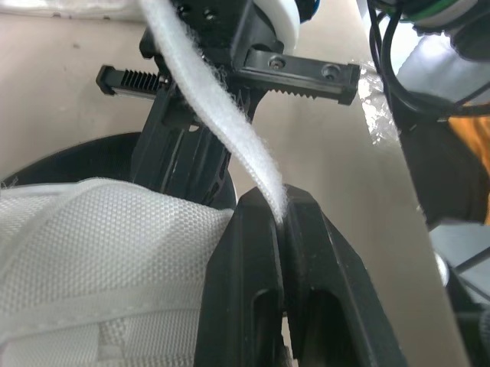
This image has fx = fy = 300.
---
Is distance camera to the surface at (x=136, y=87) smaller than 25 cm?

Yes

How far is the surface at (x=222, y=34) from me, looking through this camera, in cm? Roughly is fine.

I'd say 11 cm.

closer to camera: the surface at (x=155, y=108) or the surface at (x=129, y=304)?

Should be the surface at (x=129, y=304).

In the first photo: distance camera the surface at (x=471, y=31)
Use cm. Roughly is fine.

The surface at (x=471, y=31) sits about 20 cm away.

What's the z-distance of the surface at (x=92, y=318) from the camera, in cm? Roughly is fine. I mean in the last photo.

The camera is 7 cm from the surface at (x=92, y=318).

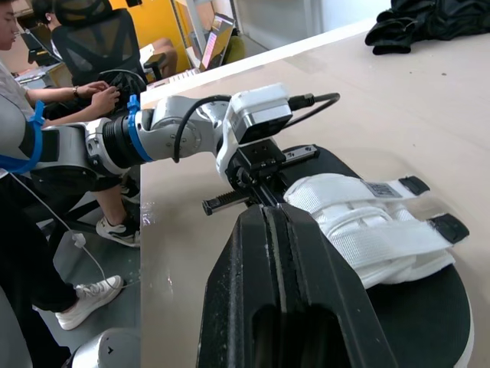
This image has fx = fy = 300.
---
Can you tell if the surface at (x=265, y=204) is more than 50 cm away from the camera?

No

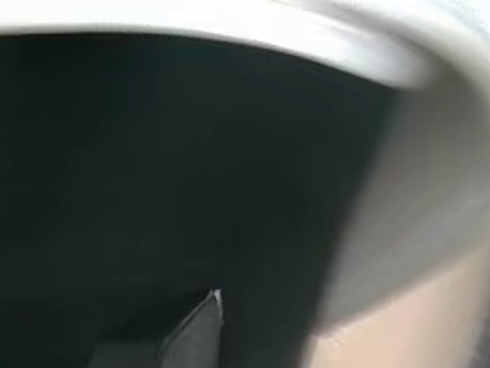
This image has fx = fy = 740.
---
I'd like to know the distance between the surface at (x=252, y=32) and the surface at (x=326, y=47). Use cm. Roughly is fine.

The distance is about 1 cm.

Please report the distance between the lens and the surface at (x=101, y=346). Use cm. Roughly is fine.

The camera is 8 cm from the surface at (x=101, y=346).

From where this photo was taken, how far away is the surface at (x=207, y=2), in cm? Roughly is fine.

The surface at (x=207, y=2) sits about 9 cm away.

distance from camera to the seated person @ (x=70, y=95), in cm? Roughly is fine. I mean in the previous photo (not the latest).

That's 110 cm.

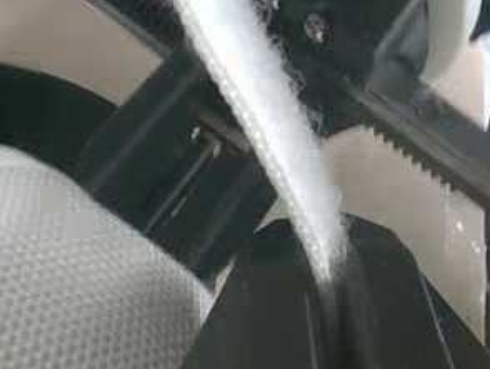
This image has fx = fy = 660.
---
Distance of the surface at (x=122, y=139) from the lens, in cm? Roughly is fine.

Roughly 11 cm from the viewpoint.

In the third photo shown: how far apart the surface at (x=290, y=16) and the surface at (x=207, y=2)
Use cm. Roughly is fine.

Estimated: 1 cm.

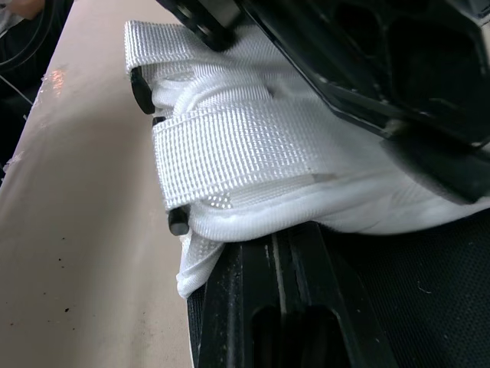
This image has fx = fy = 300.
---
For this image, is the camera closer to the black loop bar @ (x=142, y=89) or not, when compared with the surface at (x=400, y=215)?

No

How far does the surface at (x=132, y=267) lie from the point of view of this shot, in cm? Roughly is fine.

It's 13 cm away.

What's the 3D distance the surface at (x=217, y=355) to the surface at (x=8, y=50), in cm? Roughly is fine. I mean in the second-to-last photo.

About 14 cm.

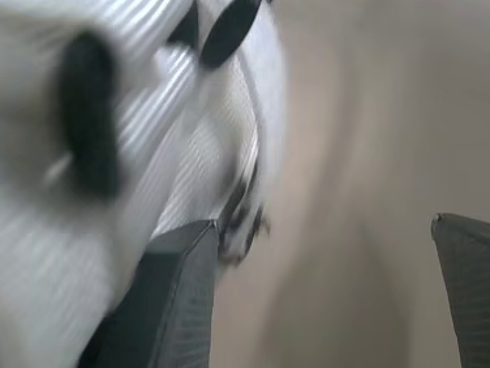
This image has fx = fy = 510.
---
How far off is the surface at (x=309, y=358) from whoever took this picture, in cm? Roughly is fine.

Somewhere near 10 cm.

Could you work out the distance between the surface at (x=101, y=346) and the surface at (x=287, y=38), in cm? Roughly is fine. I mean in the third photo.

roughly 4 cm

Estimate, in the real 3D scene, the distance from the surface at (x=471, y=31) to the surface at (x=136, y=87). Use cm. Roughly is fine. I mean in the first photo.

My estimate is 22 cm.

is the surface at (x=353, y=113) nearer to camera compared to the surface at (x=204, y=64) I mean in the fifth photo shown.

Yes

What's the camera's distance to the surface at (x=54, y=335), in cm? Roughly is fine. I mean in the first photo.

The surface at (x=54, y=335) sits about 7 cm away.

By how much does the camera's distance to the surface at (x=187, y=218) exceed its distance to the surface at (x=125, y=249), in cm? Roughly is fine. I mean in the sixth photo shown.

4 cm more distance.

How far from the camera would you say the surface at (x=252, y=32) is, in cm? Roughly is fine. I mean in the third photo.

The depth is 9 cm.

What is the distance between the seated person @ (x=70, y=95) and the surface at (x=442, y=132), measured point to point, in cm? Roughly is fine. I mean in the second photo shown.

approx 120 cm

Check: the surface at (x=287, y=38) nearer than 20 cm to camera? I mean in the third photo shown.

Yes

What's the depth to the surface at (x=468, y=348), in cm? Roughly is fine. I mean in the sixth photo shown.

The surface at (x=468, y=348) sits about 9 cm away.

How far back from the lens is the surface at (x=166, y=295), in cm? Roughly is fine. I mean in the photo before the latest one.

Approximately 12 cm.

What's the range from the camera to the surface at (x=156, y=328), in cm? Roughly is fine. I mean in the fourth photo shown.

Maybe 9 cm.

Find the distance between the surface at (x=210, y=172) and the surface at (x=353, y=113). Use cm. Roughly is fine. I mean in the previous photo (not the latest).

About 3 cm apart.

